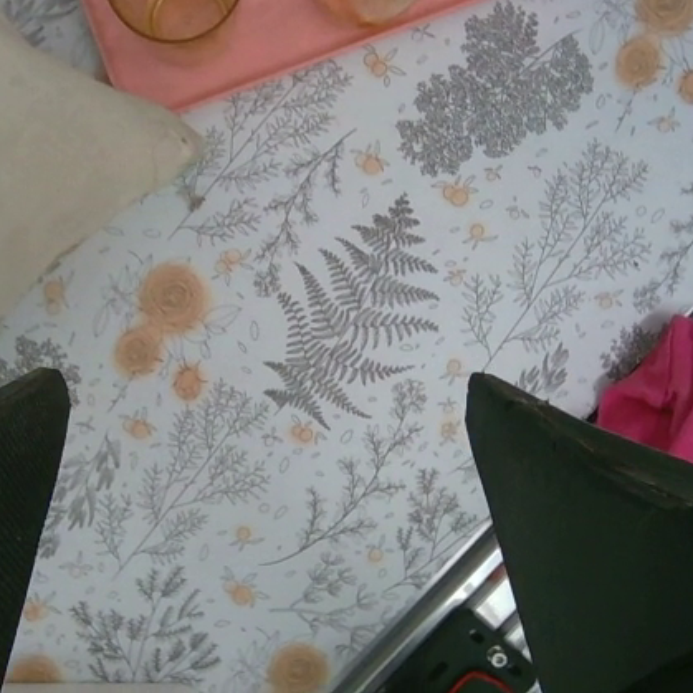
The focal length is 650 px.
Determine the axial distance between the fingertips and the tray at (265, 45). Give it in m.
0.304m.

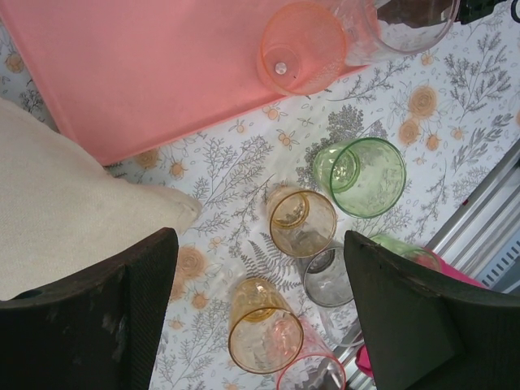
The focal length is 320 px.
Determine the axial distance between the fingertips and the tray at (163, 73). Give it in m.
0.248m.

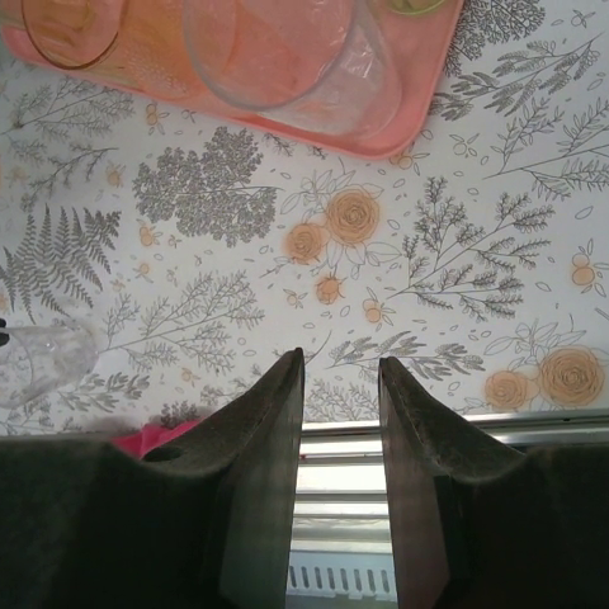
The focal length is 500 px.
Determine the axial distance between the fingertips and the tray at (369, 144). Give it in m.
0.220m.

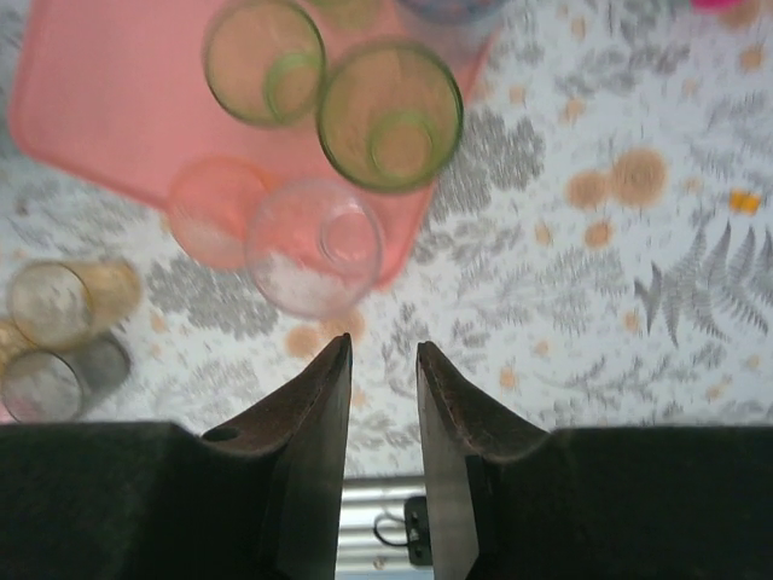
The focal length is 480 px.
Determine the axial distance between the fingertips and the salmon tray at (97, 97). Give it in m.
0.318m.

